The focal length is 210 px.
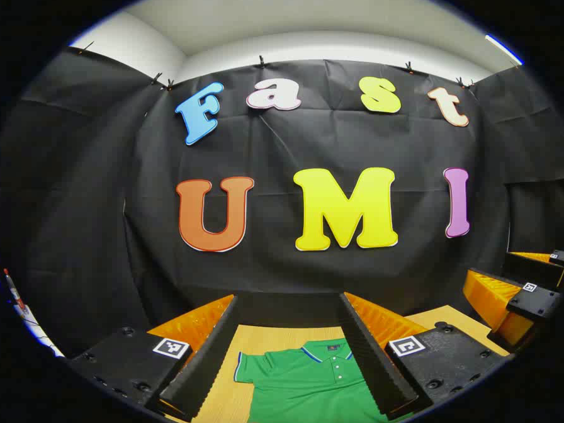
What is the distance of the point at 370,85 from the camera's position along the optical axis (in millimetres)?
664

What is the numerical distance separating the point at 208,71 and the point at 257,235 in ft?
3.318

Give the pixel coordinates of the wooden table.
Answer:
(274, 337)

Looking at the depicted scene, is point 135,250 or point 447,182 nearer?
point 447,182

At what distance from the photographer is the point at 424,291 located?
552 millimetres

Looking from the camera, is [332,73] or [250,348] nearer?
[250,348]

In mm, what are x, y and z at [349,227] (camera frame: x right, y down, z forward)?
(211, 57, 602)

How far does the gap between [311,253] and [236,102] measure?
746mm

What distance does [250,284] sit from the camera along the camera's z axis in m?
0.628

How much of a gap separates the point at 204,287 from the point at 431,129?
3.744 feet

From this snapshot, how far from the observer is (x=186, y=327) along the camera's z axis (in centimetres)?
8.8

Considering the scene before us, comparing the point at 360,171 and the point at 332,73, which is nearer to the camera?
the point at 360,171

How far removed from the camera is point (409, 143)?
60.9cm

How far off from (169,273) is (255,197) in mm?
473

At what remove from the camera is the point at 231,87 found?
739 mm

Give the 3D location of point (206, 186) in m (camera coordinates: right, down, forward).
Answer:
(-0.273, -0.105, 0.688)

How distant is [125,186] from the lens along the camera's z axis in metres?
0.648

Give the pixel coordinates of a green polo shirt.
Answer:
(309, 391)

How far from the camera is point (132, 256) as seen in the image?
0.633m
